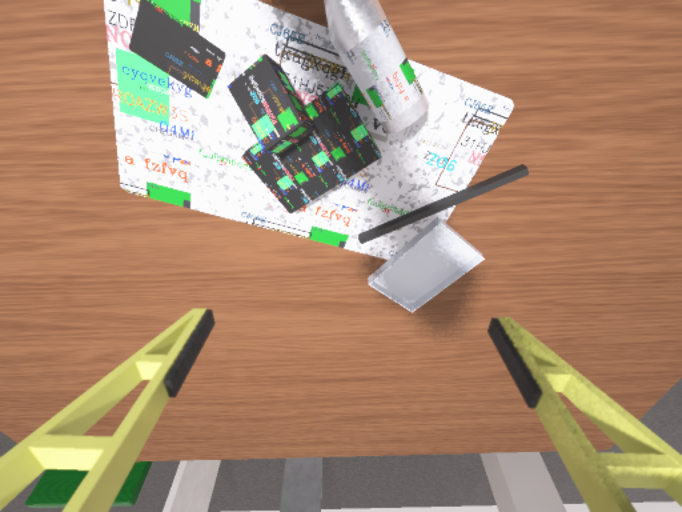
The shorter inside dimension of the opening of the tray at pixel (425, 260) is 9.7 cm.
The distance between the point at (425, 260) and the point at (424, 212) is 9.4 cm.
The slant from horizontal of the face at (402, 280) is 0 deg.
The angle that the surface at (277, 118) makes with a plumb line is 62 deg.
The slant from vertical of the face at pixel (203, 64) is 90 deg.
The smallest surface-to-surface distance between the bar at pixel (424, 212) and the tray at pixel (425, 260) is 1.5 cm.
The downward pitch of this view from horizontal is 53 deg.
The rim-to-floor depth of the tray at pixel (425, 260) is 1.4 cm.
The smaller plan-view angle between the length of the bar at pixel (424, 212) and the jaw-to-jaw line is 28 deg.
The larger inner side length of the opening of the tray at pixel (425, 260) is 14.4 cm.
